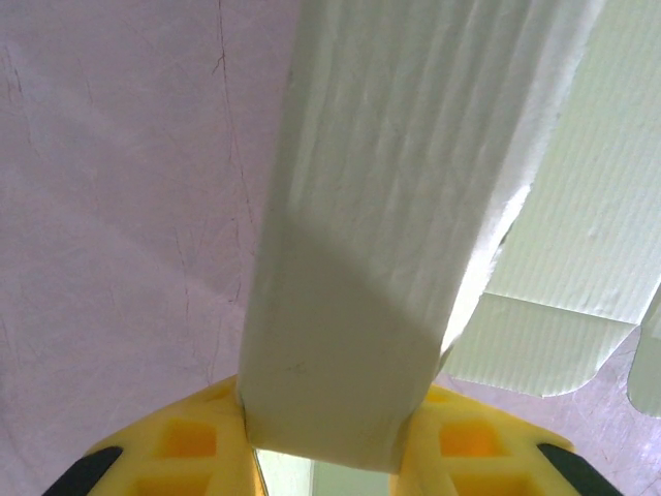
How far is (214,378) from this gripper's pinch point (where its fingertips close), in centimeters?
11.5

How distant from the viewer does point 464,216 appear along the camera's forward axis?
0.060 meters

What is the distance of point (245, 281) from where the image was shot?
6.86 inches

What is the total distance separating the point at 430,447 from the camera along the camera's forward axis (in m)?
0.063

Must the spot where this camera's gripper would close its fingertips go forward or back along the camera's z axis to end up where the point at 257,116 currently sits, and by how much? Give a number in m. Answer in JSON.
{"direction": "forward", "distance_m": 0.060}

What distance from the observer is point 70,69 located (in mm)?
150

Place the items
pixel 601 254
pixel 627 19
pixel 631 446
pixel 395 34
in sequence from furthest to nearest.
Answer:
pixel 631 446 > pixel 601 254 > pixel 627 19 > pixel 395 34

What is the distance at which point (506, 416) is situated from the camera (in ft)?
0.232

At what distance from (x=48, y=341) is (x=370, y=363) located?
0.611ft

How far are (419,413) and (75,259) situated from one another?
16.5cm

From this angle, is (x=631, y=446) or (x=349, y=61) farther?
(x=631, y=446)

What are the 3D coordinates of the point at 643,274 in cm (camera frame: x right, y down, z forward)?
(12.9, 1.0, 16.2)

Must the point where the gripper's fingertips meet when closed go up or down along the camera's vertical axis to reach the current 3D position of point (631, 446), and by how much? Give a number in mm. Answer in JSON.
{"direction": "down", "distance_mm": 59}

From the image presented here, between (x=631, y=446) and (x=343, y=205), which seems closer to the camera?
(x=343, y=205)

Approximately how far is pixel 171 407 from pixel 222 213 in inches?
4.00

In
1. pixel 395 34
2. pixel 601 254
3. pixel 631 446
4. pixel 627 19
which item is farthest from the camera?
pixel 631 446

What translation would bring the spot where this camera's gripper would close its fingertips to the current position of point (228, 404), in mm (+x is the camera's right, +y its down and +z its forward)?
(-19, -5, -15)

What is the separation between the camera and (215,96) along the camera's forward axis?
151 mm

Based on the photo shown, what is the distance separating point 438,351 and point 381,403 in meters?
0.014

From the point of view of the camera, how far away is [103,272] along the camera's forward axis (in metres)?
0.177

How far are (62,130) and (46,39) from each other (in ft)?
0.105

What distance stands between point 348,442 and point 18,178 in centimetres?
17.2

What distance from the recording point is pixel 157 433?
0.067 m

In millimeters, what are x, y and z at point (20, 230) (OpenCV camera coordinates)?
(-131, -8, 172)

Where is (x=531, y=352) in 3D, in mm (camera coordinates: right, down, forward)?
(90, 45, 174)

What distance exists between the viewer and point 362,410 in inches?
2.77
